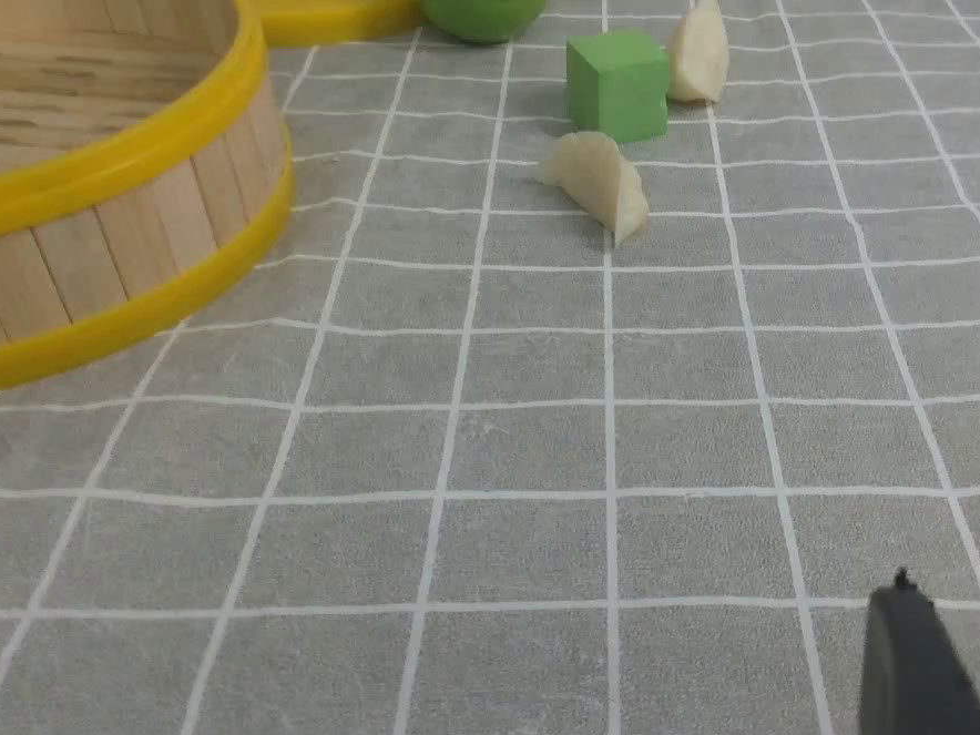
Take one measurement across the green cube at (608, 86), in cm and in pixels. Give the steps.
Real span ≈ 4.5 cm
Opposite edges: (568, 86), (667, 86)
Span in the image = 667 − 568 = 99 px
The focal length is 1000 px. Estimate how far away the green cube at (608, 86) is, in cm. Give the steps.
Depth = focal length × real span ÷ span in the image = 1000 × 4.5 ÷ 99 = 45.5 cm
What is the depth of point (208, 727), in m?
0.233
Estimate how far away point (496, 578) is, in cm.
26.5
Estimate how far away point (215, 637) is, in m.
0.251
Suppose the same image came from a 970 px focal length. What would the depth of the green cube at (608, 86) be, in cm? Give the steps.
Depth = focal length × real span ÷ span in the image = 970 × 4.5 ÷ 99 = 44.1 cm
